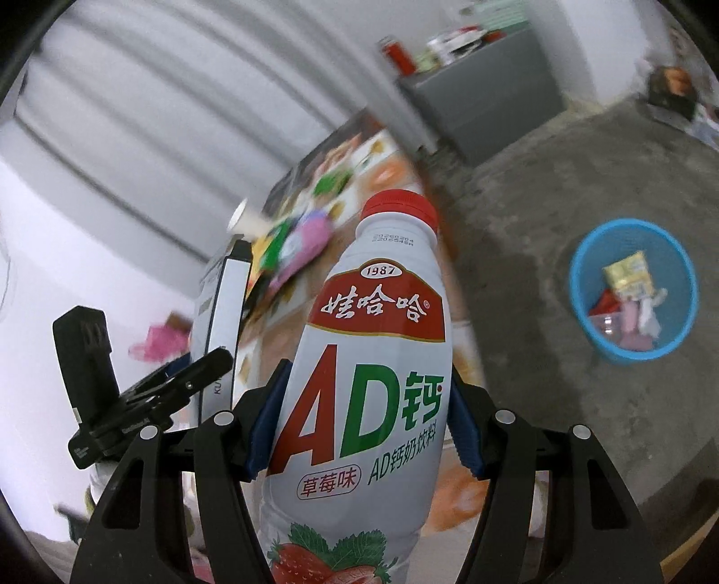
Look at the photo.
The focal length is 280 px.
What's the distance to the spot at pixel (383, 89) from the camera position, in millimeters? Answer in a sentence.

Seen from the camera, the spot at pixel (383, 89) lies at a depth of 874 mm.

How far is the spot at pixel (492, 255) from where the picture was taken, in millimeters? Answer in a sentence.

The camera sees the spot at pixel (492, 255) at a depth of 718 mm.

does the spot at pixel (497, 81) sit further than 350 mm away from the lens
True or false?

true

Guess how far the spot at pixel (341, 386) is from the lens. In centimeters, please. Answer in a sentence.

The z-distance from the camera to the spot at pixel (341, 386) is 8.0 cm.

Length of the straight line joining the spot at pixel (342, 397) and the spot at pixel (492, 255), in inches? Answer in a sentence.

Taking depth into account, the spot at pixel (342, 397) and the spot at pixel (492, 255) are 29.5 in apart.

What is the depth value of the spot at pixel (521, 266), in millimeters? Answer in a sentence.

The range from the camera to the spot at pixel (521, 266) is 643 mm.

